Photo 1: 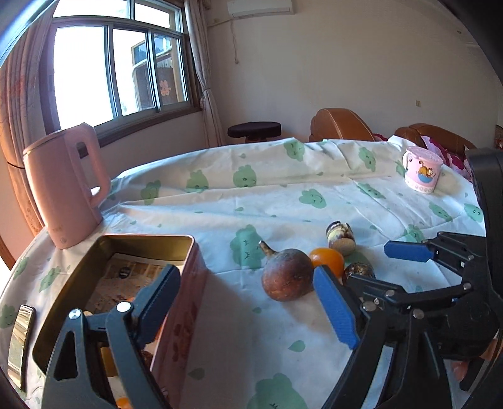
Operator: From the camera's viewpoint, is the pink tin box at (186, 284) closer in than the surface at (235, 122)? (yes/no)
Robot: Yes.
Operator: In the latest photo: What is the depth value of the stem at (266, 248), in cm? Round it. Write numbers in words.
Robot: Seventeen centimetres.
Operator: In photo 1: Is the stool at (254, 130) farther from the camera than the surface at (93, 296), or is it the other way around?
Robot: The stool at (254, 130).
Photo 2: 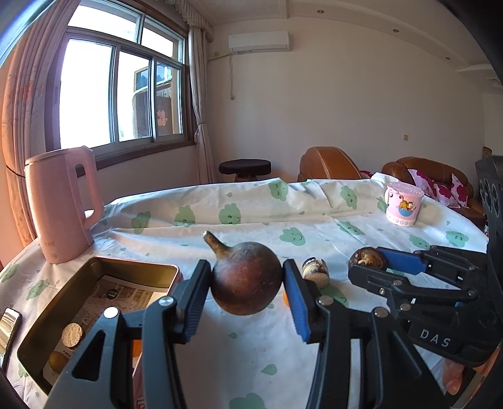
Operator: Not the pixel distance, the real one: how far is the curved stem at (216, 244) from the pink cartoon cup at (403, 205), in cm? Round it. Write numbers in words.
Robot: Forty-three centimetres.
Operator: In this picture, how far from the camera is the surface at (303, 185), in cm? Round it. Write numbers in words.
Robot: Forty-four centimetres.
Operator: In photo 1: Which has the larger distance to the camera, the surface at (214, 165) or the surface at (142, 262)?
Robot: The surface at (214, 165).
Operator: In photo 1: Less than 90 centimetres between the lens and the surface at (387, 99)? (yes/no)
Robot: No.
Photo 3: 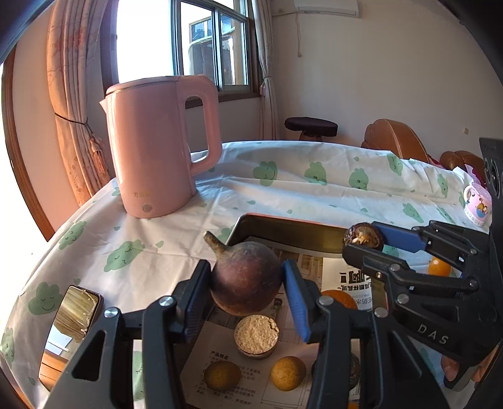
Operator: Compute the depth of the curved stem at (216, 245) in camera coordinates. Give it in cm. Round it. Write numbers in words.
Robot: Twelve centimetres.
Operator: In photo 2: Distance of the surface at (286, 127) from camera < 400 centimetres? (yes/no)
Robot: Yes.
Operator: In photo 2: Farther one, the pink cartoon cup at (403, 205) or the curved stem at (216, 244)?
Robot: The pink cartoon cup.
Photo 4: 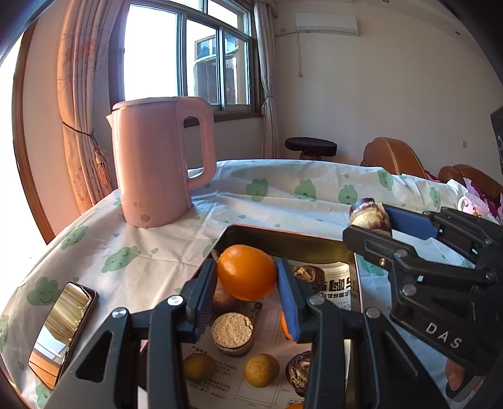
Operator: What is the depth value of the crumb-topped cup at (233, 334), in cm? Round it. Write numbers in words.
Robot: Thirteen centimetres.
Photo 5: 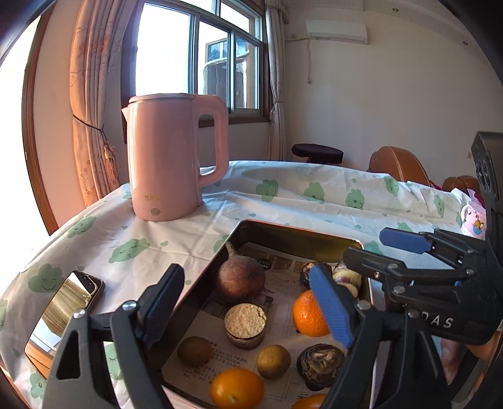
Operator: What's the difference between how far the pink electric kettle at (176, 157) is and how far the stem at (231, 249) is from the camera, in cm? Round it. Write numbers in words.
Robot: Eleven centimetres.
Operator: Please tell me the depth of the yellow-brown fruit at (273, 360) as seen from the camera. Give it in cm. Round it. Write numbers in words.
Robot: Eleven centimetres.
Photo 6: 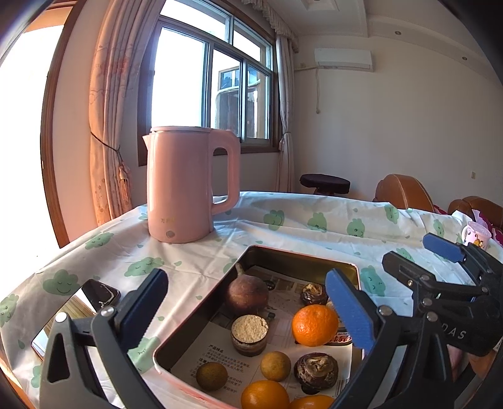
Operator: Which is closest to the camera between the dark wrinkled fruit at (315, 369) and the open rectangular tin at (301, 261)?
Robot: The dark wrinkled fruit.
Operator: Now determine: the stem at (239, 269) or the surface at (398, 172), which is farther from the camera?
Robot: The surface at (398, 172).
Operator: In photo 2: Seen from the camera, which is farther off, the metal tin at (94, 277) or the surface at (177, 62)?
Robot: The surface at (177, 62).
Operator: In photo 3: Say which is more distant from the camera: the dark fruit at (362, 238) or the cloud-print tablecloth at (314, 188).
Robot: The cloud-print tablecloth.
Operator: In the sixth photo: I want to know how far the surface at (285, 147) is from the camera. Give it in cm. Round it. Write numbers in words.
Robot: Two hundred twenty-four centimetres.
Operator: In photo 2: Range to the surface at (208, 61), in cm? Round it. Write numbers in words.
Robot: Two hundred one centimetres.
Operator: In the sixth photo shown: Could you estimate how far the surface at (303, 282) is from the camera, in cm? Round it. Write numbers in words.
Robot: Twenty-five centimetres.
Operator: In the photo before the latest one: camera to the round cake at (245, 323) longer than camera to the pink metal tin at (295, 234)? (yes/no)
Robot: No.
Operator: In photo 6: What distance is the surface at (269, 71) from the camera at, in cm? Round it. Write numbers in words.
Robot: One hundred eighty-seven centimetres.
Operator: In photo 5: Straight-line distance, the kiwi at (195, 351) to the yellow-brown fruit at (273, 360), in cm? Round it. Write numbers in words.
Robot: Six centimetres.
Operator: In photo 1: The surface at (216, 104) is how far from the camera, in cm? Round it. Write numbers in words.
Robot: Two hundred five centimetres.
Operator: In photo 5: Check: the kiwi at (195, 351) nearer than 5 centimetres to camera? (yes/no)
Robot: No.
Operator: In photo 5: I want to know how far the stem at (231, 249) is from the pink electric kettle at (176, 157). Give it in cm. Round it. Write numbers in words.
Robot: Nineteen centimetres.
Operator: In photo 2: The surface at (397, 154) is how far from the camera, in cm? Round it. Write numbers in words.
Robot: Two hundred two centimetres.
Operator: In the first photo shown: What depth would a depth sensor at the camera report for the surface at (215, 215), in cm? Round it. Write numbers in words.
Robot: Twenty-eight centimetres.
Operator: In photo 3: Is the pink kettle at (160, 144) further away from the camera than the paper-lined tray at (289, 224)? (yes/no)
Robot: Yes.
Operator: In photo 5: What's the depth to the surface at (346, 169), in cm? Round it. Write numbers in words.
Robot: Thirty-nine centimetres.
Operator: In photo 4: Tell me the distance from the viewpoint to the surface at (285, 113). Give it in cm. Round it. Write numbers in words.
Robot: Two hundred twenty-six centimetres.
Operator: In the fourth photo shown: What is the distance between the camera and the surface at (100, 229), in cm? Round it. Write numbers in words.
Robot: Twenty-seven centimetres.
